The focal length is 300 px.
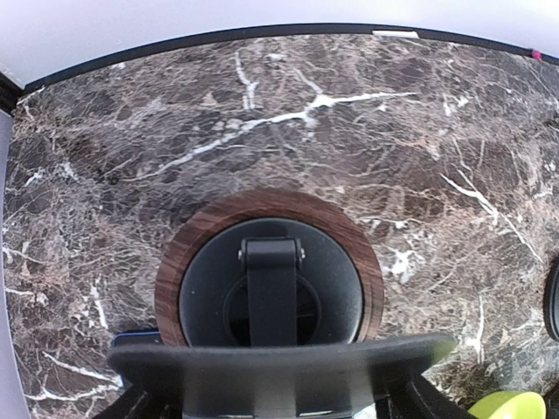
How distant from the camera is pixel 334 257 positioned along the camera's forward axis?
0.112 meters

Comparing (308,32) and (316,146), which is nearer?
(316,146)

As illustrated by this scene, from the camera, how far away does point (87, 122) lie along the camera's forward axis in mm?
255

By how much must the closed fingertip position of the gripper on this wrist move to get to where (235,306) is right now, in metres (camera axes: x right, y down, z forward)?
(-0.016, -0.020, 0.011)

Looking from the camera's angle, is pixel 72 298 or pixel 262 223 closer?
pixel 262 223

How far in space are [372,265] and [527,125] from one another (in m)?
0.339

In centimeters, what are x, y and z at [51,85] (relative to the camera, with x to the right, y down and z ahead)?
(-26.0, -14.8, 26.5)

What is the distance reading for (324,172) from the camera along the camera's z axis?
0.817ft

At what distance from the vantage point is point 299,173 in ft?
0.816

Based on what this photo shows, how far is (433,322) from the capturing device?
0.228m

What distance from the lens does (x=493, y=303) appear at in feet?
0.756

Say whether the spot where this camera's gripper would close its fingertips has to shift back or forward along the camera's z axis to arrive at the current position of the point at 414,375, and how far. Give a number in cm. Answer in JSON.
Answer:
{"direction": "back", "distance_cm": 3.3}

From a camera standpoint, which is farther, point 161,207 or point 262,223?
point 161,207

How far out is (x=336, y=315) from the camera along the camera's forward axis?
108 millimetres

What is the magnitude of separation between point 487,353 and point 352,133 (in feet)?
0.847

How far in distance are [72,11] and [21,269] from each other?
268mm

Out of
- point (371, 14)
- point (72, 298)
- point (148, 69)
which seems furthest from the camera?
point (371, 14)

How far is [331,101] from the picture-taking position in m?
0.261

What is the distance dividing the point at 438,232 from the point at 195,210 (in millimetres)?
214

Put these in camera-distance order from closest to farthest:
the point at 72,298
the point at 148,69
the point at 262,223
the point at 262,223 → the point at 72,298 → the point at 148,69

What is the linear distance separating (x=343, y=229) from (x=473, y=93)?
0.289 metres

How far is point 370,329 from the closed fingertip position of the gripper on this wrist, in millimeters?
43

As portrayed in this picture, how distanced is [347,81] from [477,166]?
0.158m

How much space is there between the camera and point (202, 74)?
0.264 metres

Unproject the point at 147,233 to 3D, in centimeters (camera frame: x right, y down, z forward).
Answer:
(-10.5, 1.9, 23.8)

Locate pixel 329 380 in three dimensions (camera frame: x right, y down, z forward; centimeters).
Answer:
(1.1, 3.3, 5.1)

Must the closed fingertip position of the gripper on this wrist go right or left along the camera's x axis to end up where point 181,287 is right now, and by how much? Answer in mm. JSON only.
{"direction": "left", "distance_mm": 36}
